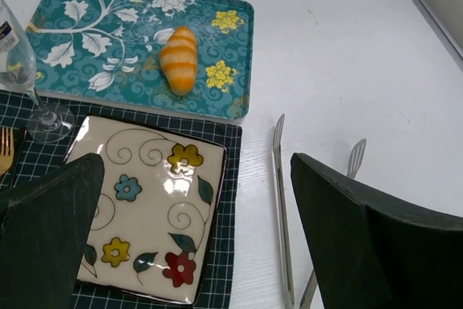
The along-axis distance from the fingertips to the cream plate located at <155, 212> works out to 87 mm.
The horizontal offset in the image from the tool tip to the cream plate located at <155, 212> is 63 mm to the left.
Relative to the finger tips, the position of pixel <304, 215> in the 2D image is lower.
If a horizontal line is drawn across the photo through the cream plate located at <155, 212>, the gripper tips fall above it.
